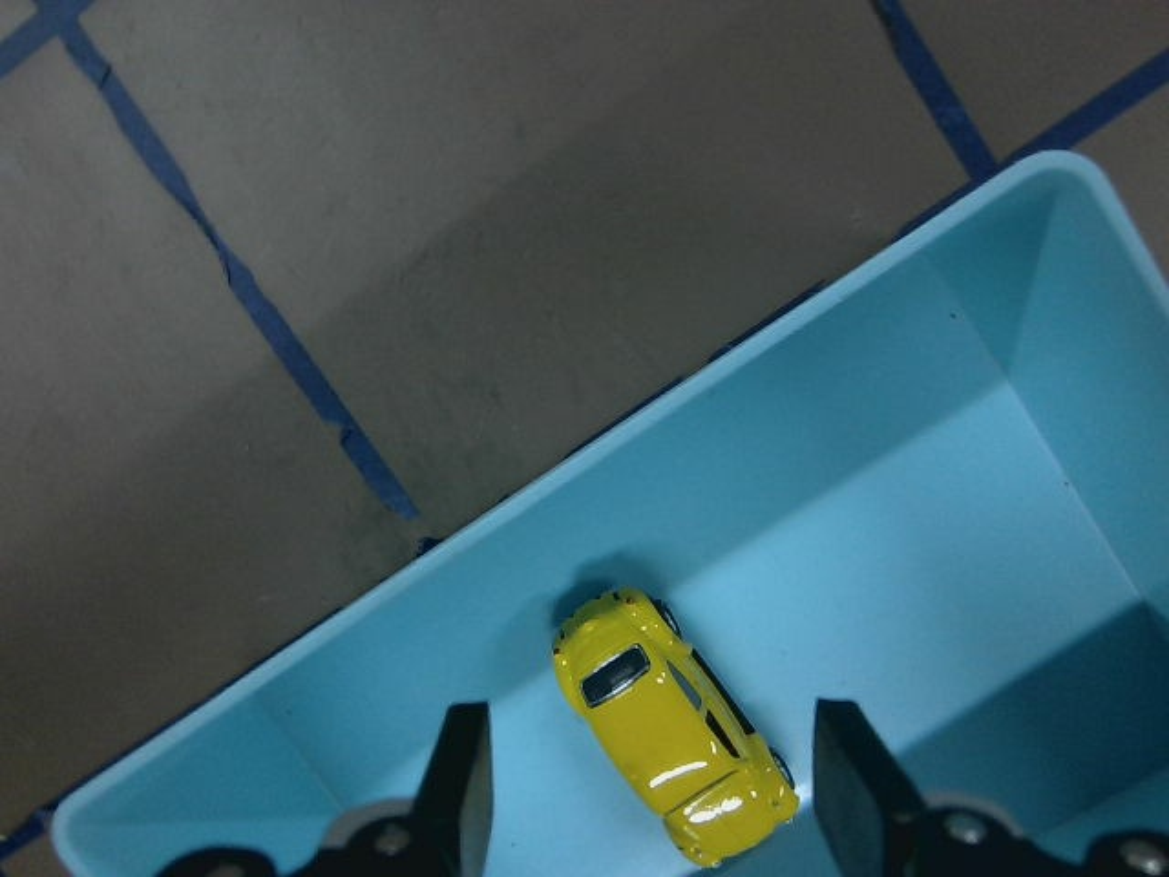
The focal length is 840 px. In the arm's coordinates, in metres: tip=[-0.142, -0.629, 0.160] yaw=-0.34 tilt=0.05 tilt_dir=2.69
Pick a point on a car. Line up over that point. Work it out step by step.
Car: pixel (654, 704)
Where the gripper would land: (642, 560)
Offset right in the picture ≈ 0.003 m
Offset up in the picture ≈ -0.042 m
Picture right, in the arm's axes = (cos(yaw), sin(yaw)) = (cos(-0.34), sin(-0.34)) = (0.943, -0.333)
Picture up, in the arm's axes = (-sin(yaw), cos(yaw)) = (0.333, 0.943)
Move = offset right · picture right + offset up · picture up = 0.003 · (0.943, -0.333) + (-0.042) · (0.333, 0.943) = (-0.011, -0.041) m
Goal = tip + move = (-0.142, -0.629) + (-0.011, -0.041) = (-0.153, -0.670) m
Distance to move = √((-0.011)² + (-0.041)²) = 0.042 m
Lined up before moving (within 0.02 m)? 0.042 ≥ 0.02, so no
